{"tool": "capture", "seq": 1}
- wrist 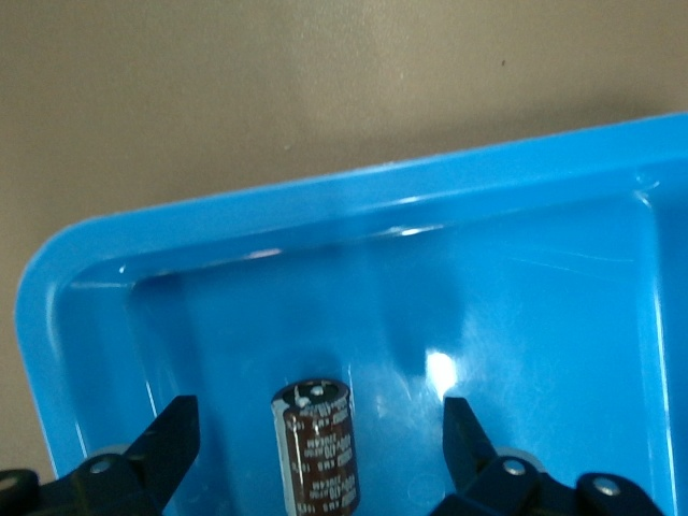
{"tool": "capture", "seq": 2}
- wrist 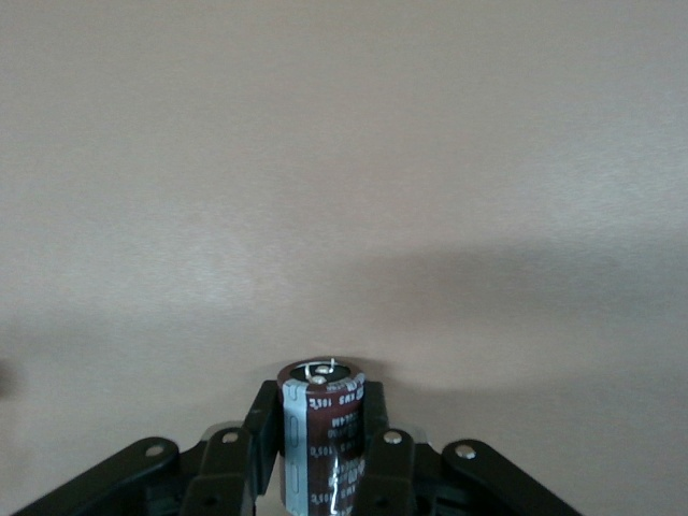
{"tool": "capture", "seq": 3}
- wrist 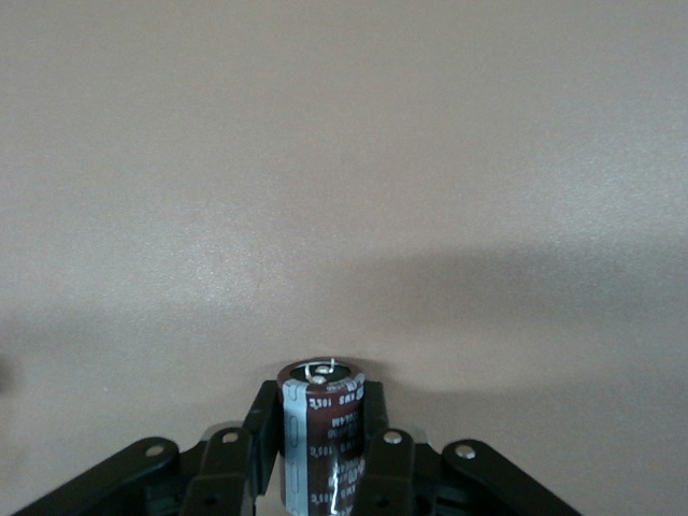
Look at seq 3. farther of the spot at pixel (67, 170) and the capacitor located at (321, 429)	the spot at pixel (67, 170)
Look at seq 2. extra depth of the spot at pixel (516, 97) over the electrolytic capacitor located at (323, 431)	3.1 centimeters
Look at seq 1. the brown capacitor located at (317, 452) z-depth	14.8 centimeters
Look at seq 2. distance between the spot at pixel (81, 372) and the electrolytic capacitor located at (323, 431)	11.7 centimeters
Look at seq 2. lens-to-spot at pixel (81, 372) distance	17.8 centimeters
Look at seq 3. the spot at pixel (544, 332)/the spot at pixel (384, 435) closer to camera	the spot at pixel (384, 435)
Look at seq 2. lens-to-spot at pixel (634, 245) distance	15.8 centimeters
